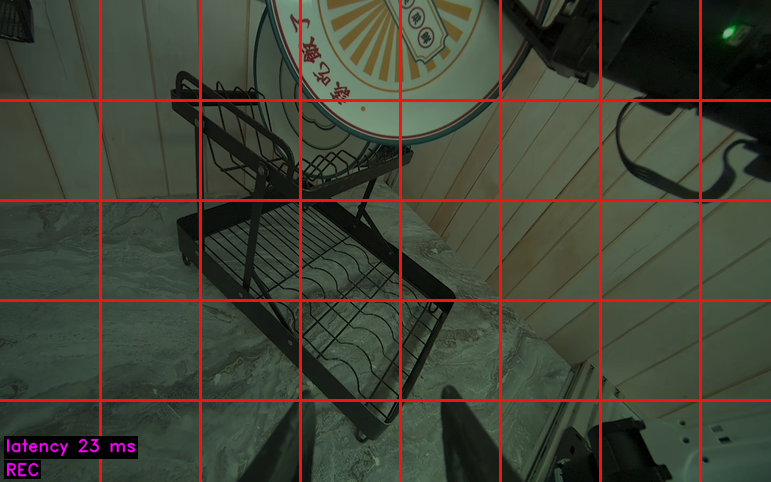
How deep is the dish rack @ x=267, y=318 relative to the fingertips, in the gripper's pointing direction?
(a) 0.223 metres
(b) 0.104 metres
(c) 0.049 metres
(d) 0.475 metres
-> (a) 0.223 metres
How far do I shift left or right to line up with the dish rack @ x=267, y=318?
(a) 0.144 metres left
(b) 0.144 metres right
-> (a) 0.144 metres left
